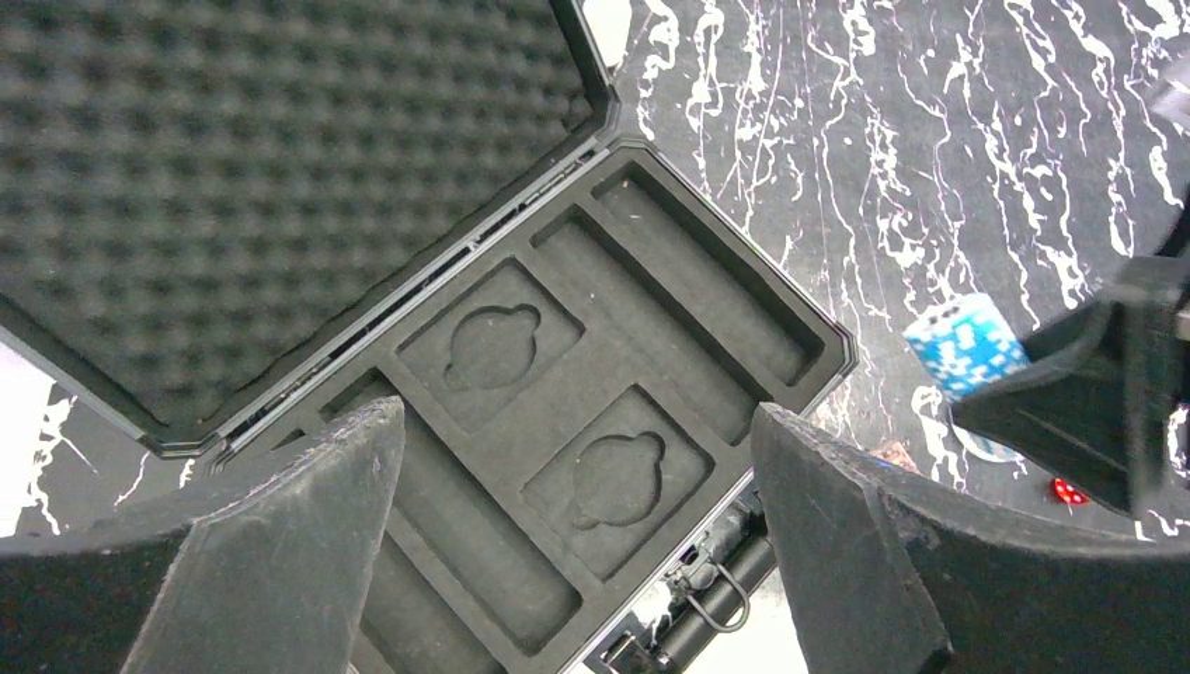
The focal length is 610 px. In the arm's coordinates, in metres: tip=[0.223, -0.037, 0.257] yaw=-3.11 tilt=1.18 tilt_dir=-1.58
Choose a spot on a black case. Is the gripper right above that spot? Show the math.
Black case: pixel (580, 329)
Where the gripper would land: (540, 480)
Gap right in the picture ≈ 0.021 m
Gap up in the picture ≈ 0.088 m
Picture right, in the arm's axes = (cos(yaw), sin(yaw)) = (cos(-3.11), sin(-3.11)) = (-1.000, -0.032)
Picture up, in the arm's axes = (-sin(yaw), cos(yaw)) = (0.032, -1.000)
Move = gap right · picture right + gap up · picture up = 0.021 · (-1.000, -0.032) + 0.088 · (0.032, -1.000) = (-0.018, -0.089) m
Target = tip + move = (0.223, -0.037) + (-0.018, -0.089) = (0.205, -0.126) m
Distance to move = √((-0.018)² + (-0.089)²) = 0.091 m
Lined up (within 0.02 m)? 0.091 ≥ 0.02, so no
